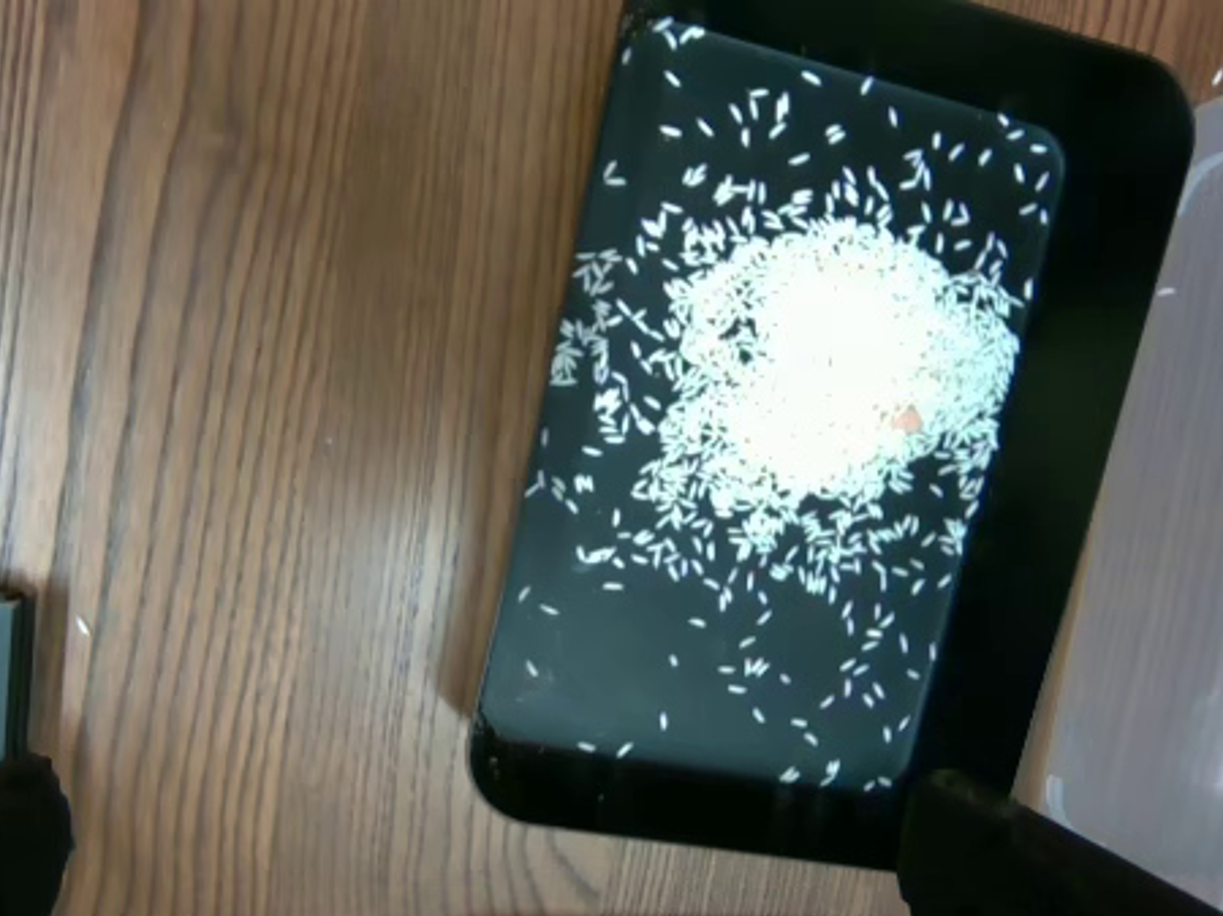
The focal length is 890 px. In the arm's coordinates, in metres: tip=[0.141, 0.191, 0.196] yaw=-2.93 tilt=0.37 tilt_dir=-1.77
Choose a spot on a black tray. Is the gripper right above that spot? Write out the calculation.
Black tray: pixel (705, 762)
Where the gripper would land: (391, 517)
Error right in the image ≈ 0.112 m
Error up in the image ≈ -0.091 m
Image right, in the arm's axes = (cos(yaw), sin(yaw)) = (cos(-2.93), sin(-2.93)) = (-0.978, -0.210)
Image up, in the arm's axes = (-sin(yaw), cos(yaw)) = (0.210, -0.978)
Move = error right · image right + error up · image up = 0.112 · (-0.978, -0.210) + (-0.091) · (0.210, -0.978) = (-0.129, 0.065) m
Target = tip + move = (0.141, 0.191) + (-0.129, 0.065) = (0.012, 0.256) m
Distance to move = √((-0.129)² + 0.065²) = 0.144 m
Lined up (within 0.02 m)? 0.144 ≥ 0.02, so no
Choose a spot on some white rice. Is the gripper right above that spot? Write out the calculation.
White rice: pixel (841, 354)
Where the gripper would land: (391, 517)
Error right in the image ≈ 0.154 m
Error up in the image ≈ 0.057 m
Image right, in the arm's axes = (cos(yaw), sin(yaw)) = (cos(-2.93), sin(-2.93)) = (-0.978, -0.210)
Image up, in the arm's axes = (-sin(yaw), cos(yaw)) = (0.210, -0.978)
Move = error right · image right + error up · image up = 0.154 · (-0.978, -0.210) + 0.057 · (0.210, -0.978) = (-0.139, -0.088) m
Target = tip + move = (0.141, 0.191) + (-0.139, -0.088) = (0.002, 0.103) m
Distance to move = √((-0.139)² + (-0.088)²) = 0.165 m
Lined up (within 0.02 m)? 0.165 ≥ 0.02, so no
